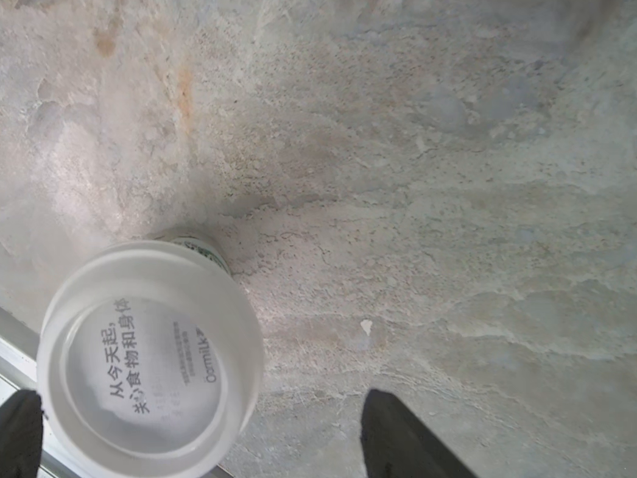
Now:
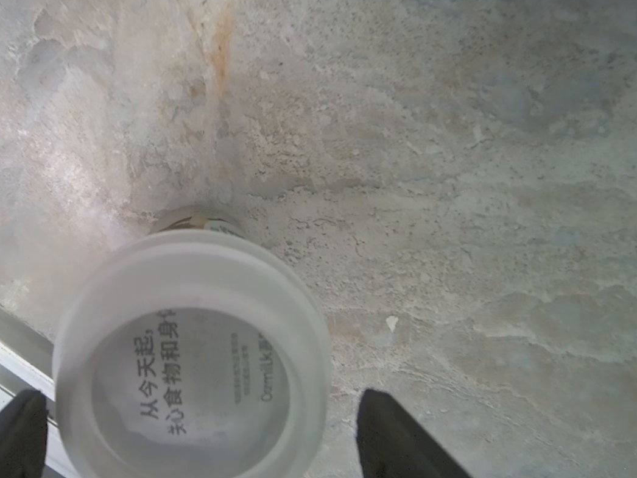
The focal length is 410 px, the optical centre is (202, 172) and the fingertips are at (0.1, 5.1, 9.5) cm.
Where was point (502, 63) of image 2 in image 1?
[433, 81]
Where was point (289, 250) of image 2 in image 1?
[262, 262]
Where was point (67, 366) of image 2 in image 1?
[42, 350]
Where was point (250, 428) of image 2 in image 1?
[200, 407]
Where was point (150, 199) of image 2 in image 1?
[138, 225]
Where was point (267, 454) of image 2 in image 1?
[203, 421]
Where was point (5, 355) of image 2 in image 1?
[28, 366]
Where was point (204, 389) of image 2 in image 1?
[157, 371]
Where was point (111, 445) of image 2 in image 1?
[81, 415]
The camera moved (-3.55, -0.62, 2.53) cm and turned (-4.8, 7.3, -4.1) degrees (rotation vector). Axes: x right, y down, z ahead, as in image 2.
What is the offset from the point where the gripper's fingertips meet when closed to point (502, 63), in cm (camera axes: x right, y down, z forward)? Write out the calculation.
Match in image 1: (433, 81)
Lens distortion: small
Corrected for the turn = (433, 81) rotated by (4.8, -7.3, 4.1) degrees = (379, 65)
Disparity in x = 379 - 502 = -123 px
Pixels from centre = 379 - 202 = 177 px
Depth = (focal length * move right - pixels from centre * move ahead) / disparity = (410 * (-3.55) - 177 * 2.53) / (-123) = (-1455.5 - 447.81) / (-123) = -1903.31 / (-123) = 15.5 cm
Right of the camera: about 11.4 cm
Down from the camera: about -3.9 cm
From the fingertips = (right, down, depth) - fingertips = (11.4, -3.9, 15.5) - (0.1, 5.1, 9.5) = (11.3, -9.0, 6.0) cm
Is that point where the fingertips would close? no
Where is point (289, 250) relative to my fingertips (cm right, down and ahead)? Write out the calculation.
Match in image 1: (262, 262)
Lens distortion: small
Corrected for the turn = (262, 262) rotated by (4.8, -7.3, 4.1) degrees = (204, 228)
Disparity in x = 204 - 289 = -85 px
Pixels from centre = 204 - 202 = 2 px
Depth = (focal length * move right - pixels from centre * move ahead) / disparity = (410 * (-3.55) - 2 * 2.53) / (-85) = (-1455.5 - 5.06) / (-85) = -1460.56 / (-85) = 17.2 cm
Right of the camera: about 3.7 cm
Down from the camera: about 3.0 cm
From the fingertips = (right, down, depth) - fingertips = (3.7, 3.0, 17.2) - (0.1, 5.1, 9.5) = (3.6, -2.1, 7.7) cm
Is that point where the fingertips would close? no
